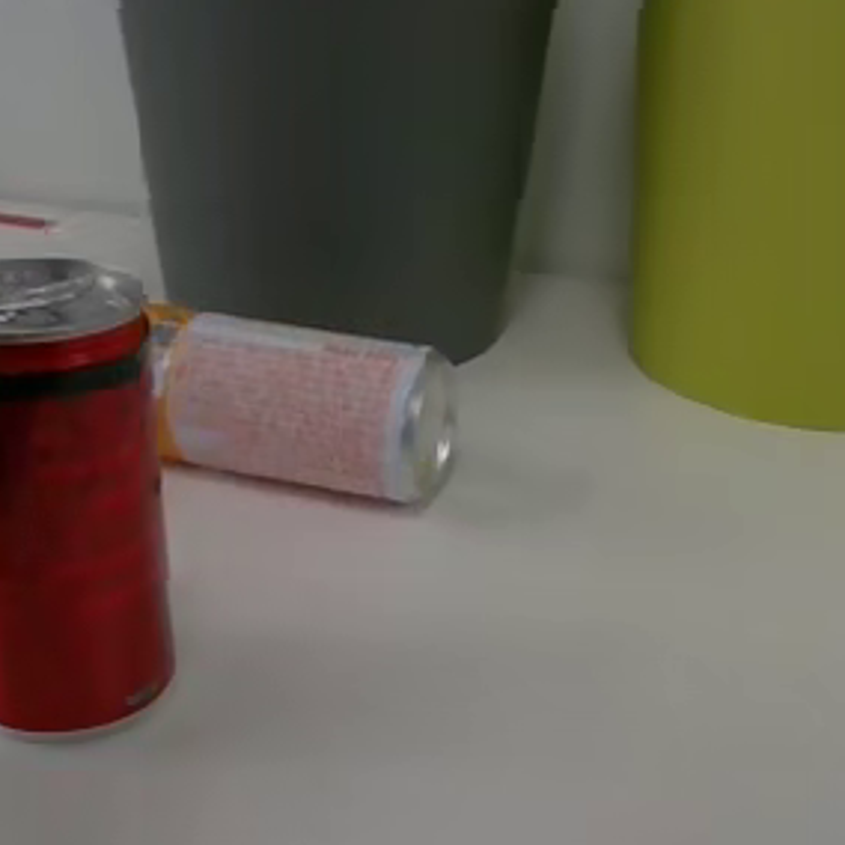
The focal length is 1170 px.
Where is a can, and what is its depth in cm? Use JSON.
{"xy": [34, 432], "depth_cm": 23.9}
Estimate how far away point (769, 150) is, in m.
0.435
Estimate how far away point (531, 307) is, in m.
0.598
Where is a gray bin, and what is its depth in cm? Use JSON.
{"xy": [337, 16], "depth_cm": 41.6}
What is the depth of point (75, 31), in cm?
65.9
